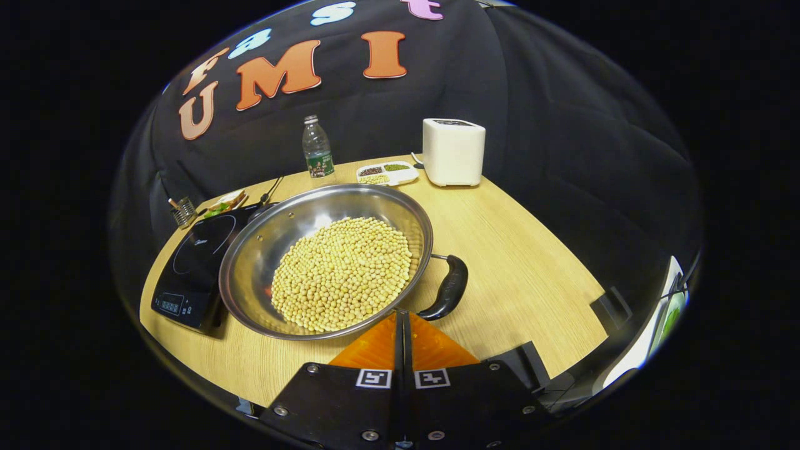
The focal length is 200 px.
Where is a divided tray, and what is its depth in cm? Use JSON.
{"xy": [386, 172], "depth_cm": 51.7}
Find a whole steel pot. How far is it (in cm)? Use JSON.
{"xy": [300, 244], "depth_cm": 29.3}
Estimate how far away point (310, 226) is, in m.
0.321
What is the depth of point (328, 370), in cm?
6.2
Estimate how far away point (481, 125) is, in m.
0.702
